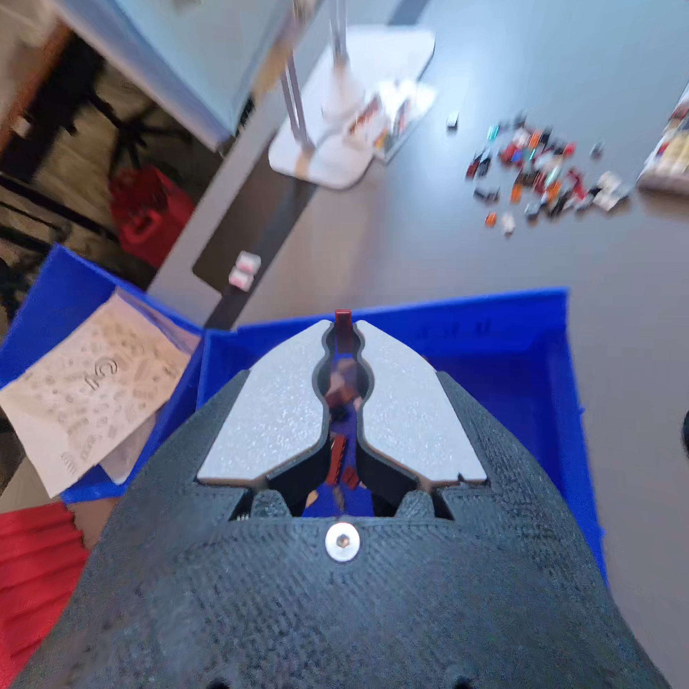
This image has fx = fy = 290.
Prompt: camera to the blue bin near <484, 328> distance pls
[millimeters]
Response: about 222 mm

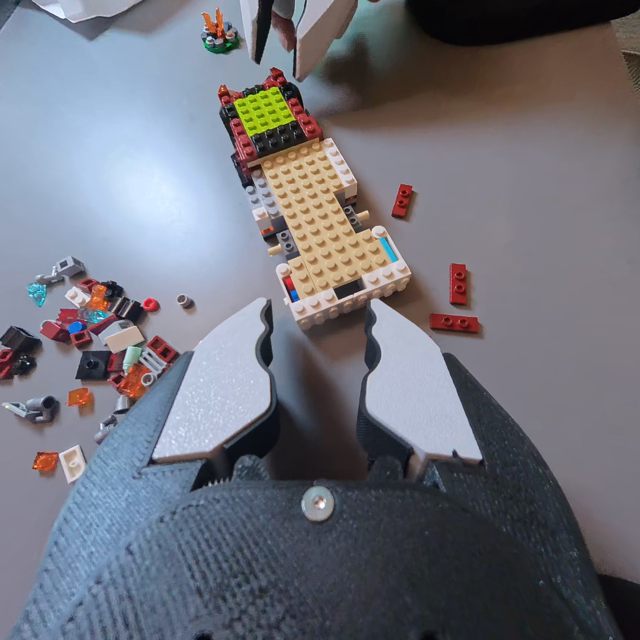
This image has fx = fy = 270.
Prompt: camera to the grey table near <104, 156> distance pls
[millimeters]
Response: about 207 mm

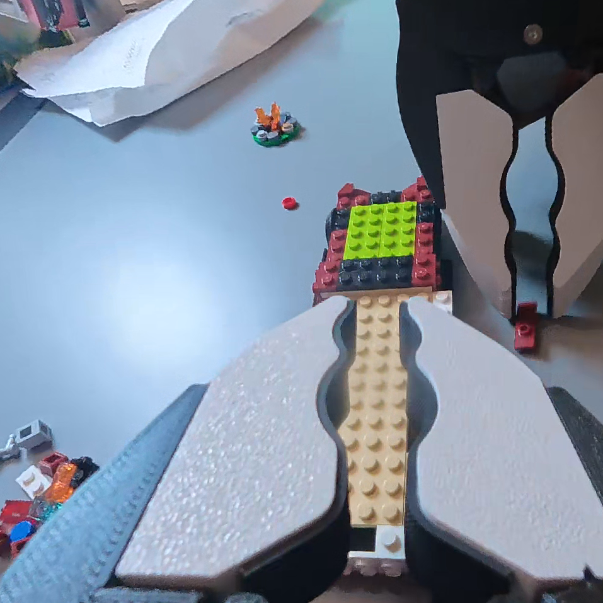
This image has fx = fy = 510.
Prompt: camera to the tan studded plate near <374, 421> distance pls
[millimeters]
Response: about 175 mm

